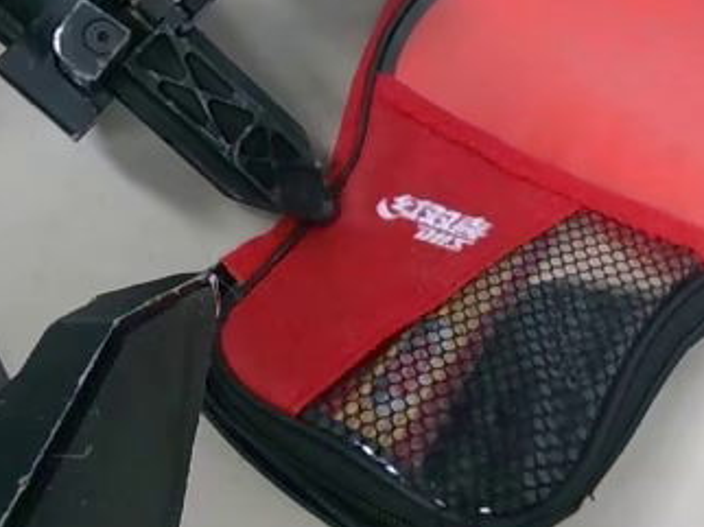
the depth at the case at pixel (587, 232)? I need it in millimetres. 260 millimetres.
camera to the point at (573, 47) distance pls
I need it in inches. About 12.1 inches from the camera.
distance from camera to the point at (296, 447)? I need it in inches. It's 9.1 inches away.
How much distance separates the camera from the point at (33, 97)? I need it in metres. It's roughly 0.225 metres from the lens.
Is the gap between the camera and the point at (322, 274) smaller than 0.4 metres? yes
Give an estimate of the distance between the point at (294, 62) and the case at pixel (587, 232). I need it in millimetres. roughly 120 millimetres
